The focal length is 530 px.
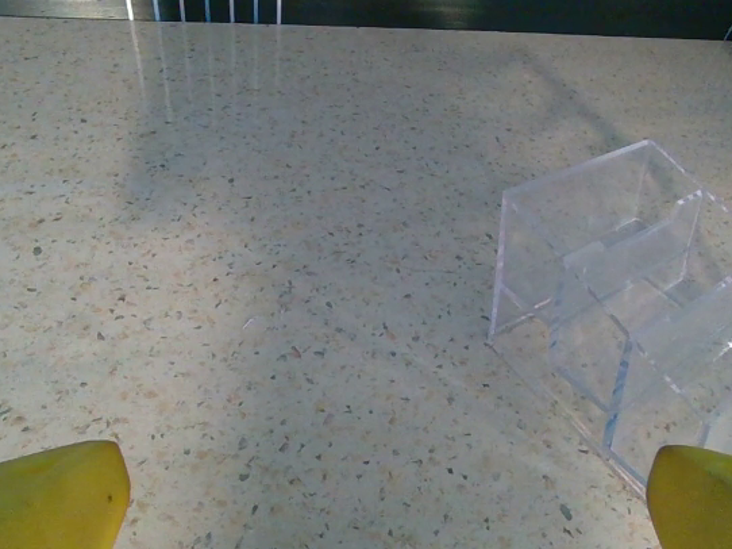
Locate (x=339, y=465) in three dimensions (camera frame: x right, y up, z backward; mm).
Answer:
(-9, -66, -180)

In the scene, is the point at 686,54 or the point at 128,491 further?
the point at 686,54

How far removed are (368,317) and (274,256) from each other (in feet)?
0.177

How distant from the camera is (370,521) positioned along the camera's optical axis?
6.62 inches

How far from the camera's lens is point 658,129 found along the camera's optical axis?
15.61 inches

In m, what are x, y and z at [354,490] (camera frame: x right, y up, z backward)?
(-0.004, -0.072, -0.174)

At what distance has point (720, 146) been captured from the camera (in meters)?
0.391

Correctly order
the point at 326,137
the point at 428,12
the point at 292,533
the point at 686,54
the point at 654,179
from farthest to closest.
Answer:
1. the point at 686,54
2. the point at 428,12
3. the point at 326,137
4. the point at 654,179
5. the point at 292,533

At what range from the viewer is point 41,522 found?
0.073m

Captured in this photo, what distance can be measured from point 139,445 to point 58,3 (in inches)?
14.03

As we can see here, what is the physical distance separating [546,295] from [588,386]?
39mm

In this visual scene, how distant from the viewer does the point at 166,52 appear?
374 mm

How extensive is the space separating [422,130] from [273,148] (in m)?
0.100

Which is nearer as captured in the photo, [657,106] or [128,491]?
[128,491]

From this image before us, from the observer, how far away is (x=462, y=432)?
0.638 ft

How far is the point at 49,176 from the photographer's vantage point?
264 millimetres

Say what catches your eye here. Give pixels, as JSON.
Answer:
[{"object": "clear box", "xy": [635, 308]}]

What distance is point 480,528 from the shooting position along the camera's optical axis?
17.1 centimetres
